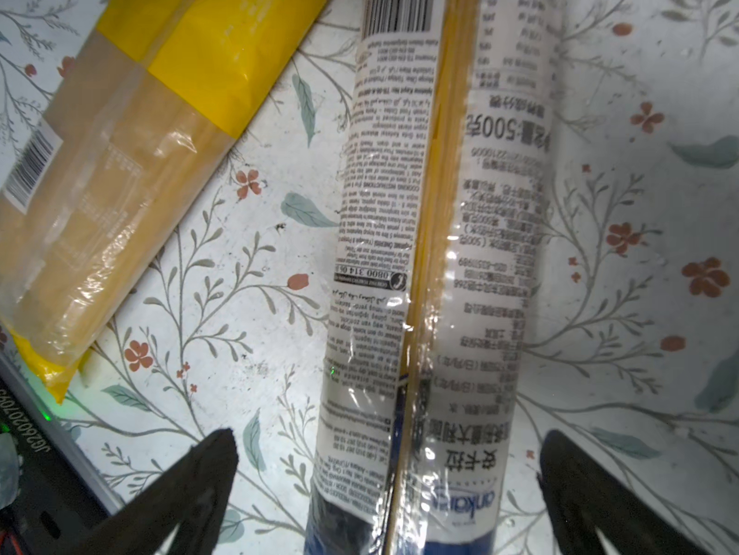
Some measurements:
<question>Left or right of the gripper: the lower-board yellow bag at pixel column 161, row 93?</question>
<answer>left</answer>
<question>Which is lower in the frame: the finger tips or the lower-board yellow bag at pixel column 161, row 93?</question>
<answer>the finger tips</answer>
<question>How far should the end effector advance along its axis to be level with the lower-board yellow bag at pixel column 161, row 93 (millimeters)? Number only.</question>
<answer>91</answer>
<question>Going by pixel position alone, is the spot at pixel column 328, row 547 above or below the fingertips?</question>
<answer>below</answer>
